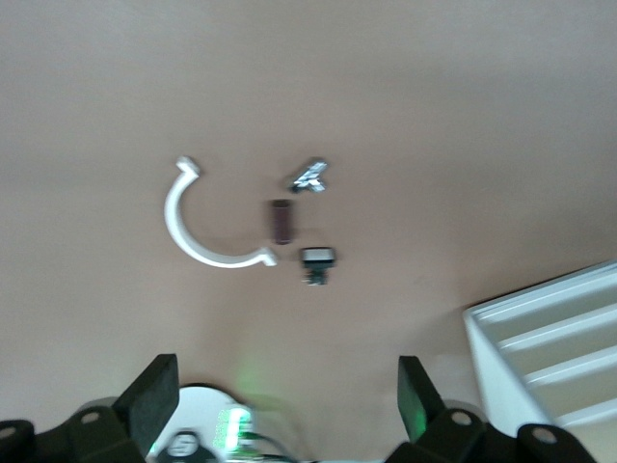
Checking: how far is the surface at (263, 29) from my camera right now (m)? 0.441 metres
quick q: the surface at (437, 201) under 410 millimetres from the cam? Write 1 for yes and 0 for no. 0
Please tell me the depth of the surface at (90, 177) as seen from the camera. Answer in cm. 51.2 centimetres
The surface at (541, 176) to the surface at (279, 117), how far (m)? 0.394 metres
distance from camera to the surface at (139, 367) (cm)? 68.0 centimetres
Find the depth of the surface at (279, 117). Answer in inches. 19.3 inches
